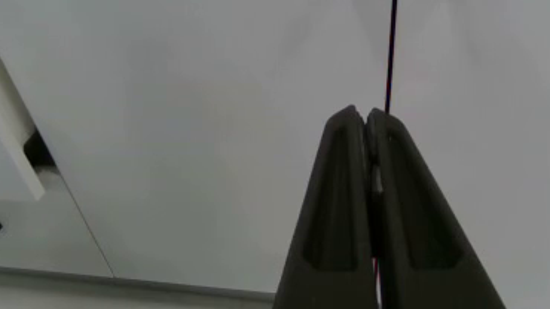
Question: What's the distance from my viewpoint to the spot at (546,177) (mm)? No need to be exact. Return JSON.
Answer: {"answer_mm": 489}

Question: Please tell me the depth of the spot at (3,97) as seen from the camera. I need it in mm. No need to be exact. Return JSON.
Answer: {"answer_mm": 553}

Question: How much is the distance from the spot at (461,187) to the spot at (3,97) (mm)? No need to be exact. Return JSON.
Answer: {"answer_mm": 508}

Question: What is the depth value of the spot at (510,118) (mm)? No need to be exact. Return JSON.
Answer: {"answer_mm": 447}

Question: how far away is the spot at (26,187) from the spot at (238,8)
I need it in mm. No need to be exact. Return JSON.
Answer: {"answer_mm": 349}

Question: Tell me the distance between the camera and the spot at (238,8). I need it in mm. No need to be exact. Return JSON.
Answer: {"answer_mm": 423}

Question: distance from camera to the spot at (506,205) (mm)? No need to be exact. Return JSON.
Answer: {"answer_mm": 527}

